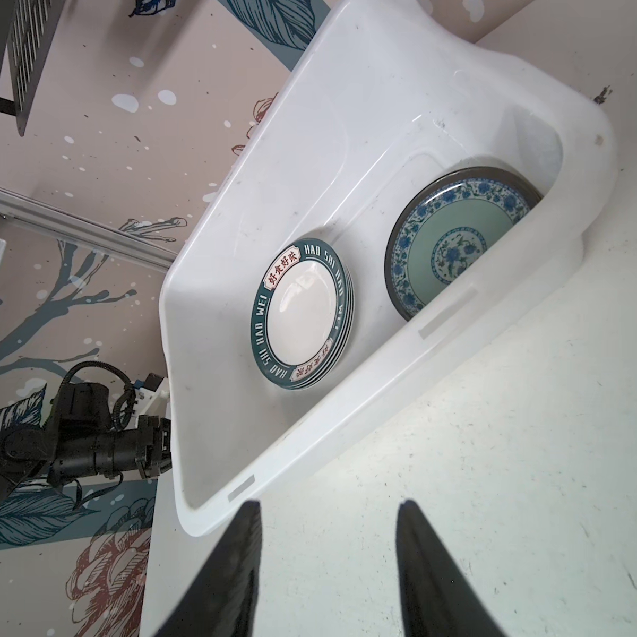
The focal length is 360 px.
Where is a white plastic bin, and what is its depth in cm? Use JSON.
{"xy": [398, 104], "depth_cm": 40.6}
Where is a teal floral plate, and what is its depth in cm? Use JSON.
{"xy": [473, 204], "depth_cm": 34.1}
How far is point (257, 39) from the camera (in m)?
0.42
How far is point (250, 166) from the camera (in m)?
0.41
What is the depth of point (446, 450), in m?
0.33
